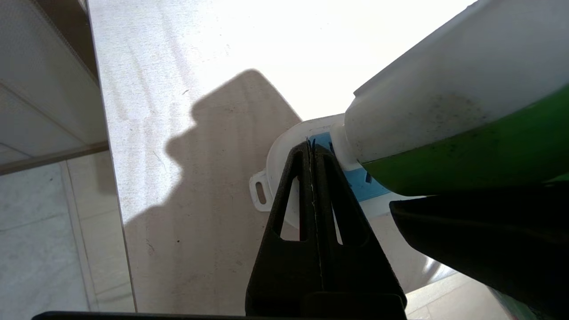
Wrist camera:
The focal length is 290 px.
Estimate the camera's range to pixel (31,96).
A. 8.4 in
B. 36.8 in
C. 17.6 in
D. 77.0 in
C
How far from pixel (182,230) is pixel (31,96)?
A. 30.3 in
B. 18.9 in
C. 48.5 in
B
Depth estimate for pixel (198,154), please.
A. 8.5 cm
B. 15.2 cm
B
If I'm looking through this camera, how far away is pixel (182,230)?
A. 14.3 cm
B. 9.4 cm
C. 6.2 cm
A
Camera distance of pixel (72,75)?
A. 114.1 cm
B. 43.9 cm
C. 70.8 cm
B
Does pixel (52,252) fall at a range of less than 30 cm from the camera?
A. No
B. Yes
A
